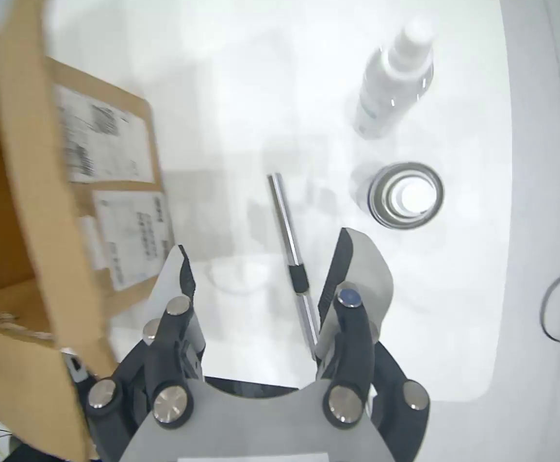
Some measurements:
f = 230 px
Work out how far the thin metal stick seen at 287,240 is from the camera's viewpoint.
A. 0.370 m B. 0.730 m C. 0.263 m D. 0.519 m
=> C. 0.263 m
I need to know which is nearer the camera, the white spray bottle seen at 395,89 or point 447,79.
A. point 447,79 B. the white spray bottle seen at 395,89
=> B. the white spray bottle seen at 395,89
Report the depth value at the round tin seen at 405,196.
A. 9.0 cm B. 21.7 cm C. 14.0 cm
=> C. 14.0 cm
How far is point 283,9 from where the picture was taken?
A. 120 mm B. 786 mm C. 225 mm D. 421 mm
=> C. 225 mm
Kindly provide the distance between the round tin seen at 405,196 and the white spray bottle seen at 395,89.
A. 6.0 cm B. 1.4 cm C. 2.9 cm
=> A. 6.0 cm
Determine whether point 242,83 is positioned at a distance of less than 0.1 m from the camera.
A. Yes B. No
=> B. No
